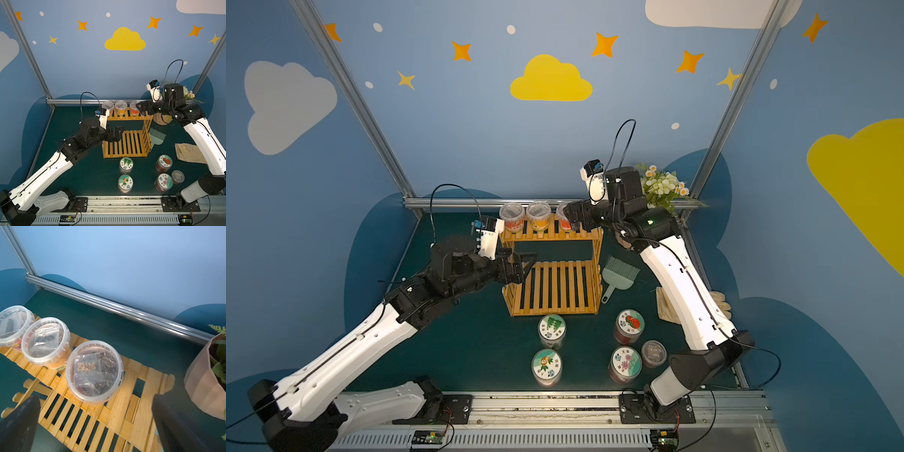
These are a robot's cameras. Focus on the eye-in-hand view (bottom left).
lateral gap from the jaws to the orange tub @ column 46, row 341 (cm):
left 7
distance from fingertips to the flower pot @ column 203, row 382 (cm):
36
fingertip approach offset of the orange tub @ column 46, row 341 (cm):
10
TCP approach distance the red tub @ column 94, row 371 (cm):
5
